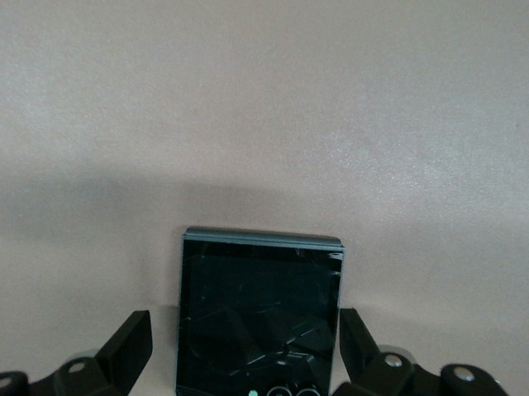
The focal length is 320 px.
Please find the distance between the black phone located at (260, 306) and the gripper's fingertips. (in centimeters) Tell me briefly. Right now, the black phone located at (260, 306) is 2.8 cm from the gripper tips.
